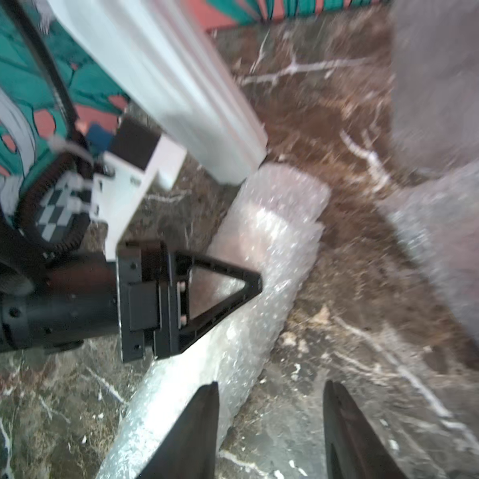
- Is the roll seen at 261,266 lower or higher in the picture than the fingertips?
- higher
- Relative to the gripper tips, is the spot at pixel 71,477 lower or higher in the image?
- lower
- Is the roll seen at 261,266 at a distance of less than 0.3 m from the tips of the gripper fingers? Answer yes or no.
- yes
